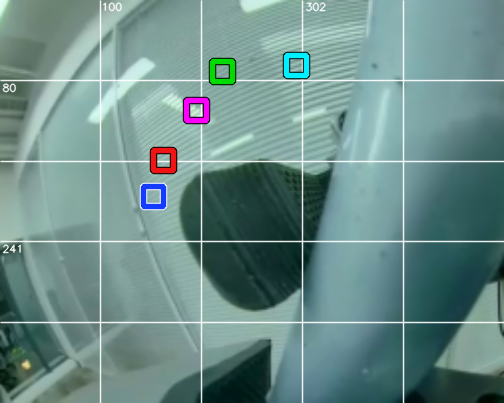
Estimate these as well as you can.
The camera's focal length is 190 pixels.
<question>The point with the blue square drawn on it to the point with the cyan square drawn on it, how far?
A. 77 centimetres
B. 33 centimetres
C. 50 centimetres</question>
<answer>A</answer>
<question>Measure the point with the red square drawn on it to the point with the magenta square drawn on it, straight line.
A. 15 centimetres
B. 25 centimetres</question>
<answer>B</answer>
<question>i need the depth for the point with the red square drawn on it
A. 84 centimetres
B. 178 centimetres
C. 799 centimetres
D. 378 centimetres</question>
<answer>A</answer>
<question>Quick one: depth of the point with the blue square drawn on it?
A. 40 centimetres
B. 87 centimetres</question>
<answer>B</answer>
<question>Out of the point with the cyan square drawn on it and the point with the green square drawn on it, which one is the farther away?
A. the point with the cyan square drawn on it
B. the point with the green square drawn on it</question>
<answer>B</answer>
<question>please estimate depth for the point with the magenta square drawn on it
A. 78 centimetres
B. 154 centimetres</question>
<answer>A</answer>
